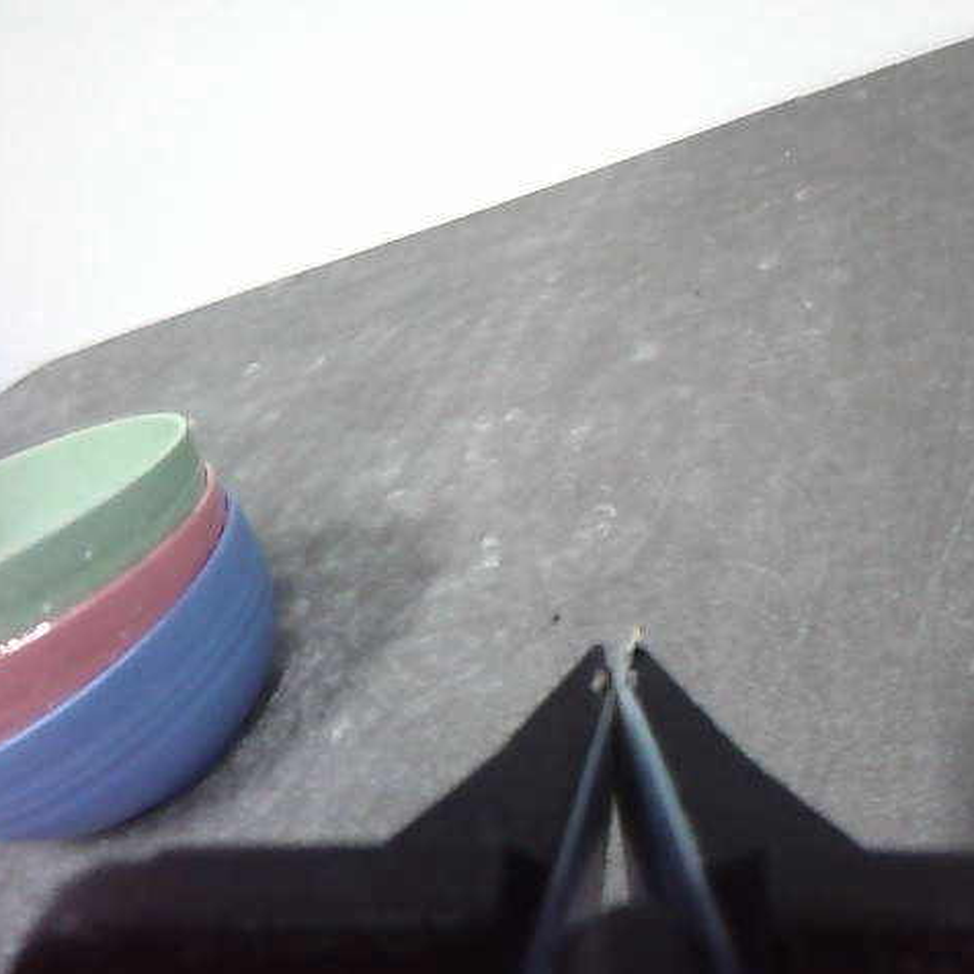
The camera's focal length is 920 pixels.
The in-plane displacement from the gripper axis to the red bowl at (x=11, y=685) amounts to 17.2 cm left and 7.5 cm down.
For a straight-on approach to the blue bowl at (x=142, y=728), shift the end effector 14.8 cm left and 10.2 cm down.
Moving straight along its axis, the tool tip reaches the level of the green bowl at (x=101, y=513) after 13.9 cm.
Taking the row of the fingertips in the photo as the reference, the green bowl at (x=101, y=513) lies above it.
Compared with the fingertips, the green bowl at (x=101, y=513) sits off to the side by 15.2 cm left.
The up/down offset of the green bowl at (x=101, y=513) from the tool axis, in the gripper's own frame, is 3.4 cm down.
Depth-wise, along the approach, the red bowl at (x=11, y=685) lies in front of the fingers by 11.1 cm.
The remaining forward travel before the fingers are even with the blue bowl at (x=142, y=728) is 12.8 cm.
